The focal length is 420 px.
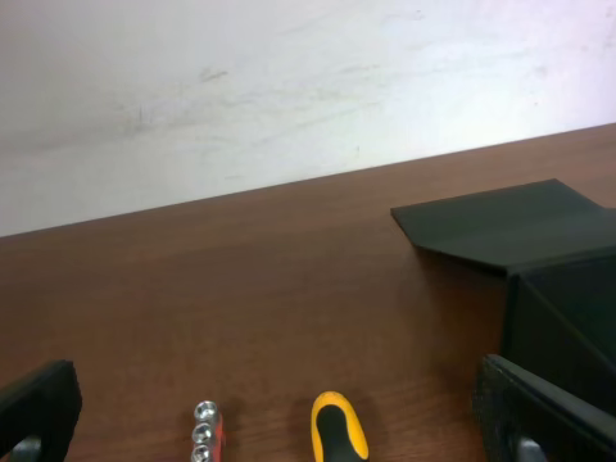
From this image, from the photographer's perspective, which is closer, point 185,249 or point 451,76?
point 185,249

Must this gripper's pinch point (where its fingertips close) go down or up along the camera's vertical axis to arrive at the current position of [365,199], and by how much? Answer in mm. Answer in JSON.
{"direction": "up", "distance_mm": 75}

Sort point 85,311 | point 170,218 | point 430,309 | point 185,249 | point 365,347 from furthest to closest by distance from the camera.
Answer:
point 170,218
point 185,249
point 85,311
point 430,309
point 365,347

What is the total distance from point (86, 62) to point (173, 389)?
1.421 ft

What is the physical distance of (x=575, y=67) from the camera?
2.011 ft

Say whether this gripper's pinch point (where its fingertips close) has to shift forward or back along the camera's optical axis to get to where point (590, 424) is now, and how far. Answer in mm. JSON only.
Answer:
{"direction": "back", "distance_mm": 29}

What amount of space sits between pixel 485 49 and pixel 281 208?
0.353 meters

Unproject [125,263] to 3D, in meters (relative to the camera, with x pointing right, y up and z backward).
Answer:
(-0.220, -0.039, -0.484)

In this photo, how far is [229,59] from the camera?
0.539 metres

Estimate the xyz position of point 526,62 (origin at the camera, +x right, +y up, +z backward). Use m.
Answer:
(0.304, 0.235, -0.599)

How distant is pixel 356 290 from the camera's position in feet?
1.285

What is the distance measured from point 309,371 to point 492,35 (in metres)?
0.514

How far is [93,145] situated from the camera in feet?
1.840

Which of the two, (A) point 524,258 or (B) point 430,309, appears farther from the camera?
(B) point 430,309

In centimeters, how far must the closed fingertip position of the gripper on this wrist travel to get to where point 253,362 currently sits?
24.7

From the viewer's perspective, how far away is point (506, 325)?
0.274 metres

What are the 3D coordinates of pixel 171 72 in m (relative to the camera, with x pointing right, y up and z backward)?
(-0.180, 0.208, -0.535)

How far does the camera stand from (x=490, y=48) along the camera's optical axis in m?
0.583

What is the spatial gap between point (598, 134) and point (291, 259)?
51.1 cm

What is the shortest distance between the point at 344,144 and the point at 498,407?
1.822ft

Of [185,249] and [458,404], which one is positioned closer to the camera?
[458,404]

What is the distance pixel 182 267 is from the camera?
0.463 m

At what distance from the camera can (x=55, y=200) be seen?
0.587 metres

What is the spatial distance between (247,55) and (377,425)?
1.518ft

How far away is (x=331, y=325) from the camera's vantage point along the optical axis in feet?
1.167

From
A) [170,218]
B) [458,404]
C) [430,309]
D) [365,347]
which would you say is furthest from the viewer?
[170,218]

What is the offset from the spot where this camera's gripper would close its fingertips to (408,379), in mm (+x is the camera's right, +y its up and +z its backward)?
(78, -71, -204)
